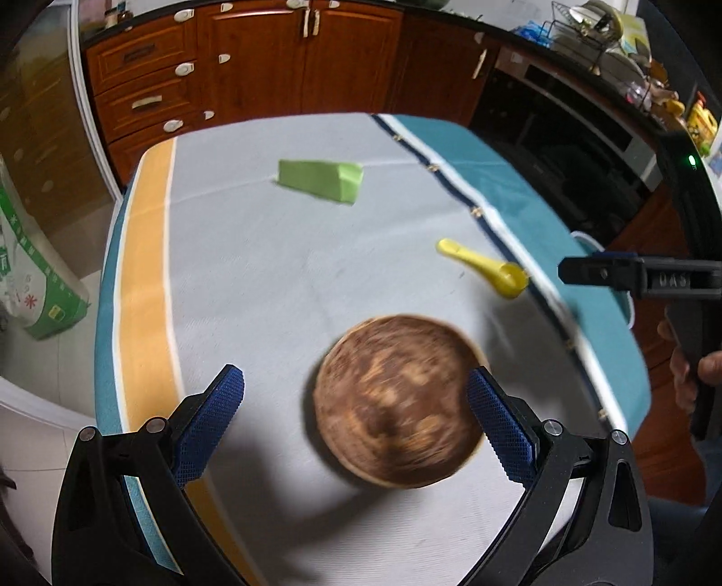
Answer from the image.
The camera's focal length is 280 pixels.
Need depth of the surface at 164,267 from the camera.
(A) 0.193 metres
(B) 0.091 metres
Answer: A
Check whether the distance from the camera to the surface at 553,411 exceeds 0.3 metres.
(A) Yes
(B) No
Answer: B
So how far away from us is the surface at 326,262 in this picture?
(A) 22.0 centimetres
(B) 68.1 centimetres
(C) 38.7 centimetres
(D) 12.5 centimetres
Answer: A
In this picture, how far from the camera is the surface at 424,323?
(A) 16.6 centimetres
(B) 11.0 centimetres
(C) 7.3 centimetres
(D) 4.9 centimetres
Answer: A
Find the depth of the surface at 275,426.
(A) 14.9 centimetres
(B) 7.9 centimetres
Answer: A
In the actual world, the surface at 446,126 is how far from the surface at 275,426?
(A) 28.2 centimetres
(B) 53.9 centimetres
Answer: B
